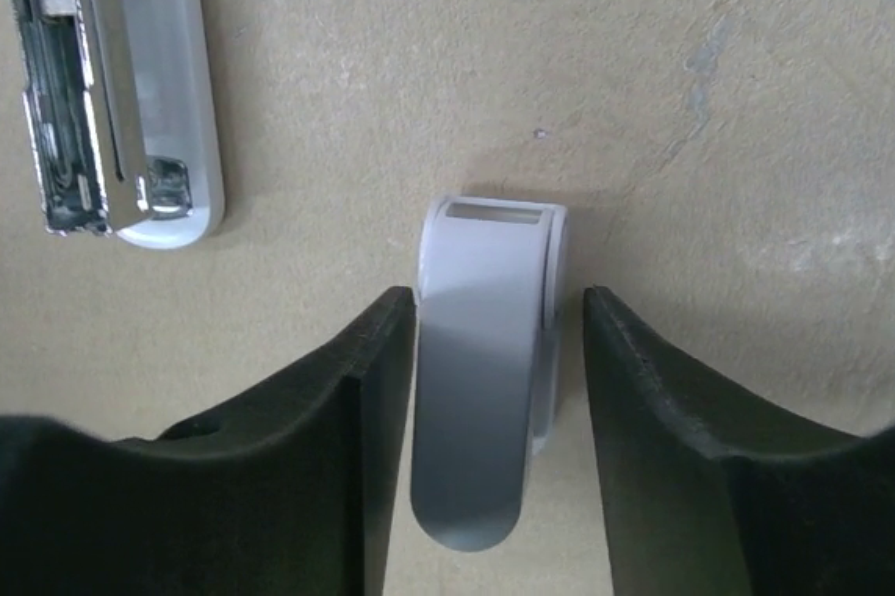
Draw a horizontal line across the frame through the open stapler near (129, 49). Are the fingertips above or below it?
below

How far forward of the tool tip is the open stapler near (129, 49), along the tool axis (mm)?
roughly 32 millimetres

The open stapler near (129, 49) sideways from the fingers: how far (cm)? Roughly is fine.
left 7 centimetres

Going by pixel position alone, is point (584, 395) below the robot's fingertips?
yes

